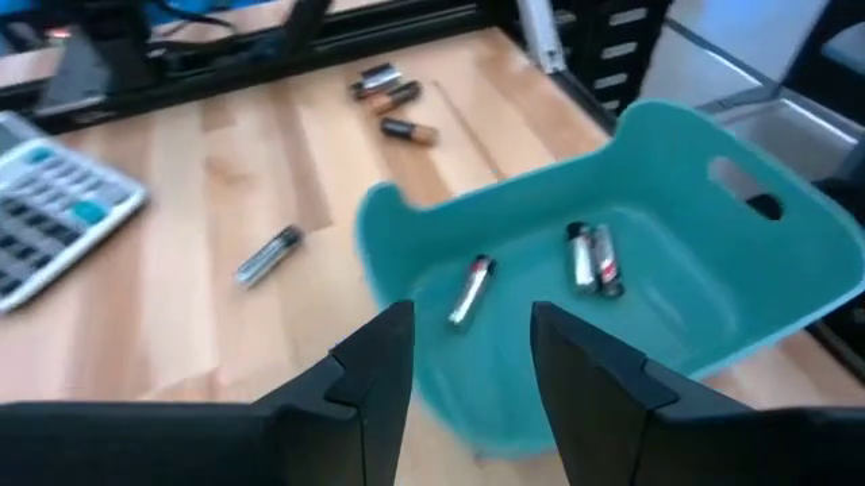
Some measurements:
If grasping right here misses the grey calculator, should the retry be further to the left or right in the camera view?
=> left
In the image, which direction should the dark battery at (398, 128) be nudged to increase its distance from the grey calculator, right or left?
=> right
